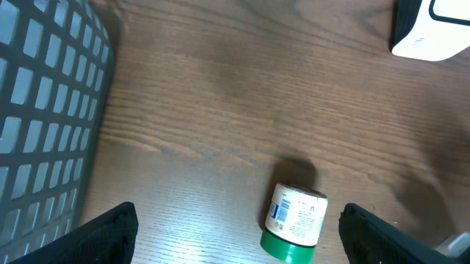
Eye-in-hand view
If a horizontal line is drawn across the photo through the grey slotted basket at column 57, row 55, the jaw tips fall below it.
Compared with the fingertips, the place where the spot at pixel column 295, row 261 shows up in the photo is lower.
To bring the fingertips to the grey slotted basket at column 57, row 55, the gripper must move 0.15m left, 0.04m up and 0.14m forward.
